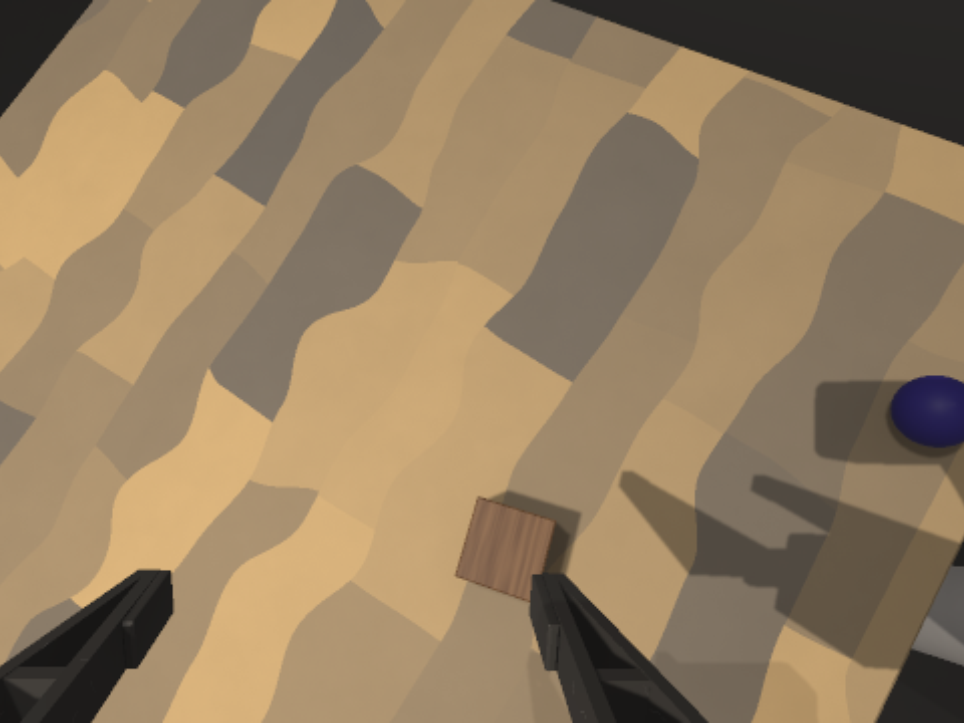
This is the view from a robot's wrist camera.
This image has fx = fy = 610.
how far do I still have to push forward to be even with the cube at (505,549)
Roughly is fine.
Close to 21 cm.
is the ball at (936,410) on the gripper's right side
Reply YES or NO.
YES
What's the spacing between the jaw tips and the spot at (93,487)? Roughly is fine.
That's about 41 cm.
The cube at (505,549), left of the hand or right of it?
It's right for the cube at (505,549).
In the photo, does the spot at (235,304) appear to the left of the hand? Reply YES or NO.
YES
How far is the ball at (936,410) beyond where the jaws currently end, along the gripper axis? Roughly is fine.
21 cm ahead.
